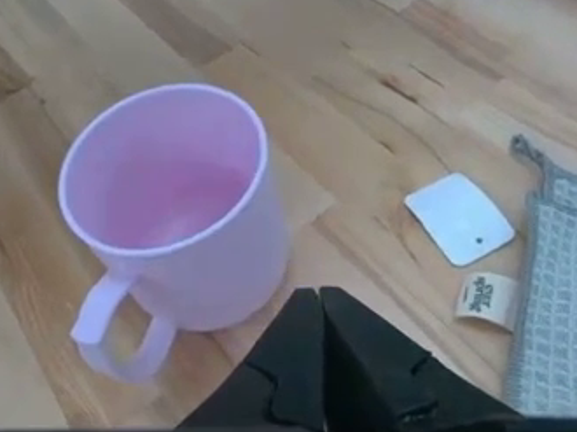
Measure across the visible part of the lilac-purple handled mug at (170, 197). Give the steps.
Actual size ≈ 10.9 cm
Edge pixels: (160, 87), (184, 329)
Apparent size = √((184 − 160)² + (329 − 87)²) = 243 px
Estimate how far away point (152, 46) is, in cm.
41.6
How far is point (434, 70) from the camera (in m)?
0.352
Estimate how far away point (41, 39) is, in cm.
44.7
